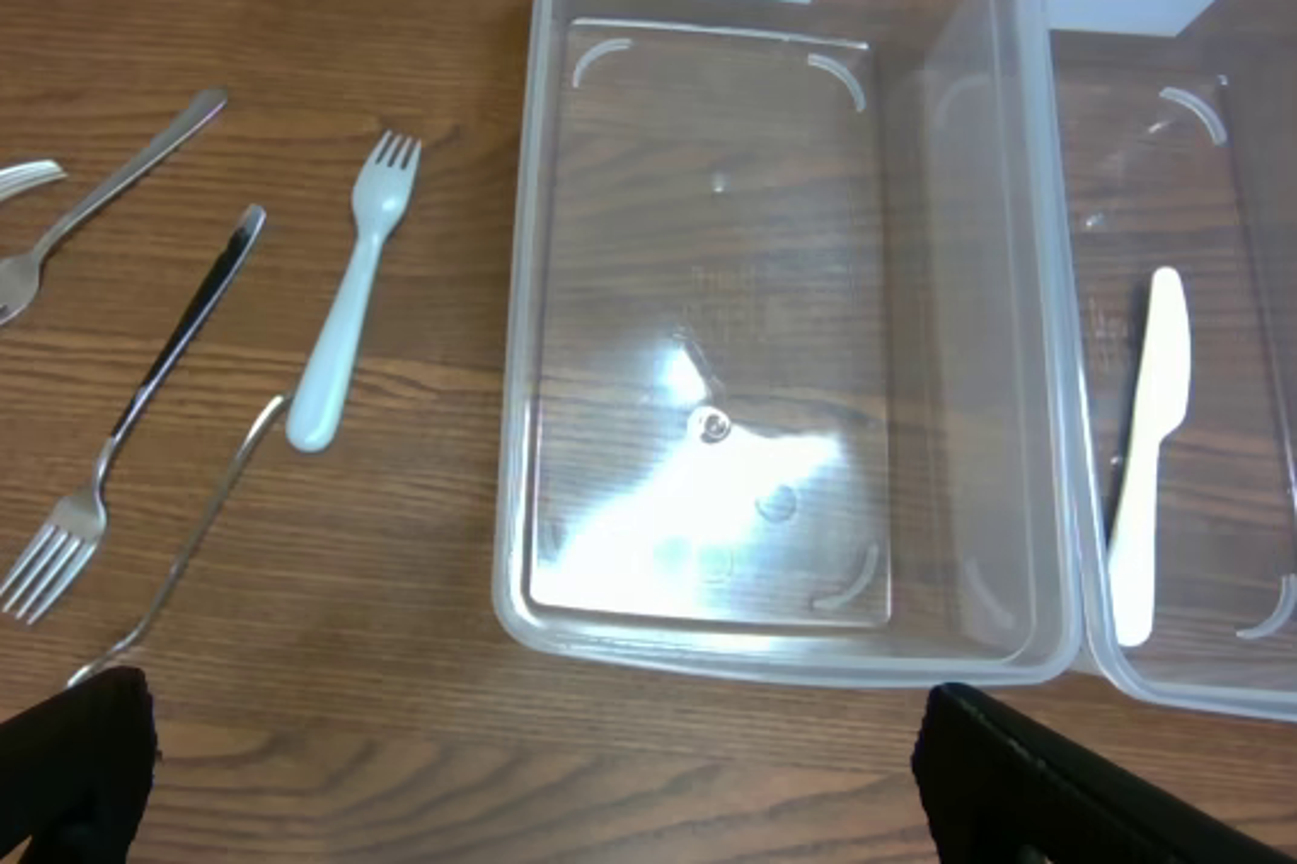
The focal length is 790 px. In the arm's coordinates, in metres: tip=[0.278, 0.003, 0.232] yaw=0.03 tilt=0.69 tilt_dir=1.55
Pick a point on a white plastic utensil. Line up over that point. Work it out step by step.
White plastic utensil: pixel (1169, 342)
Spot straight below the gripper: (510, 642)
Gap right in the picture ≈ 0.307 m
Gap up in the picture ≈ 0.139 m
Picture right, in the arm's axes = (cos(yaw), sin(yaw)) = (cos(0.03), sin(0.03)) = (1.000, 0.030)
Picture up, in the arm's axes = (-sin(yaw), cos(yaw)) = (-0.030, 1.000)
Move = gap right * picture right + gap up * picture up = 0.307 * (1.000, 0.030) + 0.139 * (-0.030, 1.000) = (0.303, 0.148) m
New position = tip + move = (0.278, 0.003) + (0.303, 0.148) = (0.581, 0.151) m
Length of the move = sqrt(0.303^2 + 0.148^2) = 0.337 m
Lined up already (within 0.02 m)? 0.337 >= 0.02, so no
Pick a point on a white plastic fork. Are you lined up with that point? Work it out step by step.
White plastic fork: pixel (383, 187)
Spot straight below the gripper: (510, 642)
Gap right in the picture ≈ -0.063 m
Gap up in the picture ≈ 0.205 m
Picture right, in the arm's axes = (cos(yaw), sin(yaw)) = (cos(0.03), sin(0.03)) = (1.000, 0.030)
Picture up, in the arm's axes = (-sin(yaw), cos(yaw)) = (-0.030, 1.000)
Move = gap right * picture right + gap up * picture up = -0.063 * (1.000, 0.030) + 0.205 * (-0.030, 1.000) = (-0.069, 0.203) m
New position = tip + move = (0.278, 0.003) + (-0.069, 0.203) = (0.209, 0.206) m
Length of the move = sqrt((-0.069)^2 + 0.203^2) = 0.214 m
Lined up (within 0.02 m)? 0.214 >= 0.02, so no
